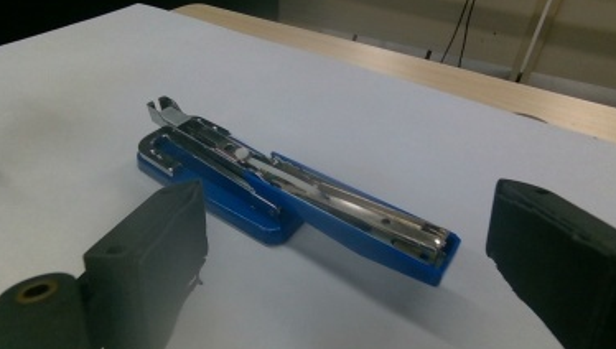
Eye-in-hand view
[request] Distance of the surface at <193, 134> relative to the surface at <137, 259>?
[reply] My estimate is 18 cm.
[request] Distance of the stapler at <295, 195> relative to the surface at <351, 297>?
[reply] My estimate is 6 cm.
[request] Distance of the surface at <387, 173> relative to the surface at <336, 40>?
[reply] My estimate is 29 cm.
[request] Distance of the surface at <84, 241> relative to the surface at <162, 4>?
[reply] My estimate is 88 cm.
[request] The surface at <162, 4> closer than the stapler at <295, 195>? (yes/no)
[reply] no
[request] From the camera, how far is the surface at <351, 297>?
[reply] Around 18 cm.
